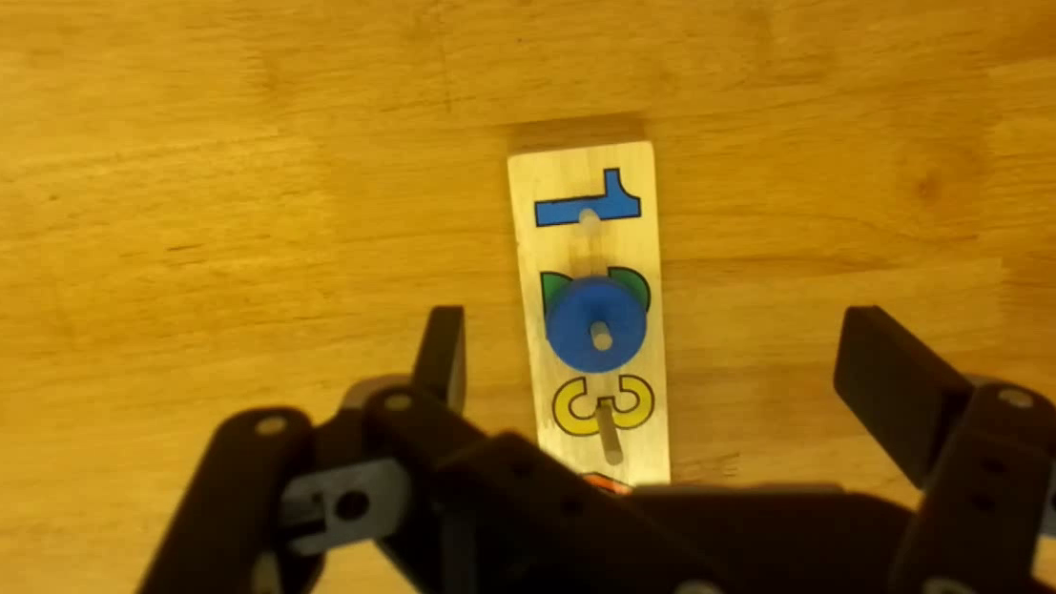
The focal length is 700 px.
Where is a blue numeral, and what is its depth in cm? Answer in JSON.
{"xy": [618, 203], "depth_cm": 25.0}
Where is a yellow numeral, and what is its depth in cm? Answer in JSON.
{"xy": [563, 404], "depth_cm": 27.5}
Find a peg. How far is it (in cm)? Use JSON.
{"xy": [600, 335], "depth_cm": 24.5}
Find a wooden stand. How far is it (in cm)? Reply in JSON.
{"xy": [639, 242], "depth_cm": 25.5}
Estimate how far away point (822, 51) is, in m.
0.24
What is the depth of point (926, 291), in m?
0.27
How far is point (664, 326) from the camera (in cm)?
27.4
